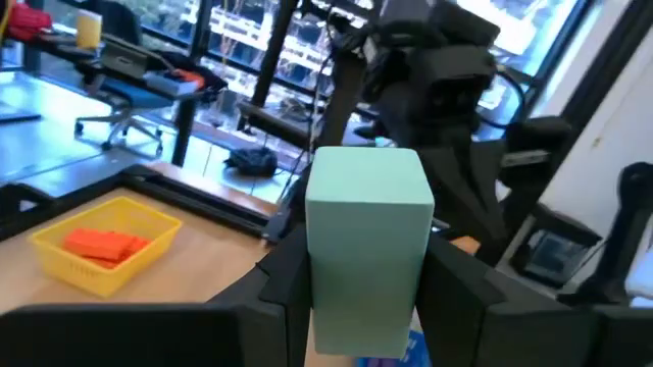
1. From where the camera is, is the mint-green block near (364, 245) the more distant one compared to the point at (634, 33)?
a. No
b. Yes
a. No
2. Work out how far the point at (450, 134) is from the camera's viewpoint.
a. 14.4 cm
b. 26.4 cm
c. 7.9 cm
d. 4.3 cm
b. 26.4 cm
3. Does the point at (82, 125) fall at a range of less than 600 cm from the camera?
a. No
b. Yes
b. Yes
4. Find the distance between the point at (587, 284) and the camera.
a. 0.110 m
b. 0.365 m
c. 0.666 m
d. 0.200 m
c. 0.666 m
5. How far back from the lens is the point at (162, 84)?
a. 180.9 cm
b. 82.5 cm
a. 180.9 cm
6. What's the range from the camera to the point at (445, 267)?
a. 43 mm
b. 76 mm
b. 76 mm
